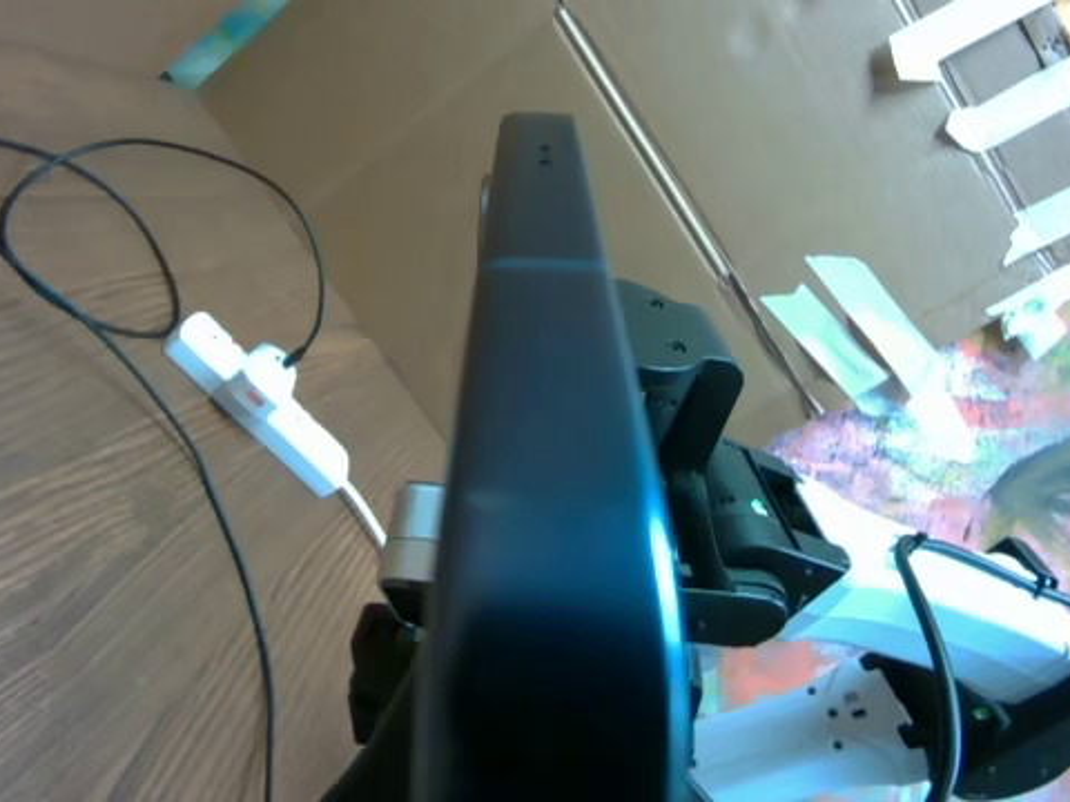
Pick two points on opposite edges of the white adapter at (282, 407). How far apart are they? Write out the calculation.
Physical size ≈ 20.1 cm
Endpoints: (185, 318), (346, 466)
Size in the image = √((346 - 185)² + (466 - 318)²) = 219 px
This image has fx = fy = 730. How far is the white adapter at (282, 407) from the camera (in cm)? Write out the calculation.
Depth = focal length × physical size / size in the image = 730 × 20.1 / 219 = 67.0 cm
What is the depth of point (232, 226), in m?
0.844
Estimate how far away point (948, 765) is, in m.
0.366
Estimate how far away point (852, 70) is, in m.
0.815
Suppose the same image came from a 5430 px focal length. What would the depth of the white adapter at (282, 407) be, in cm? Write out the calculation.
Depth = focal length × physical size / size in the image = 5430 × 20.1 / 219 = 498.4 cm
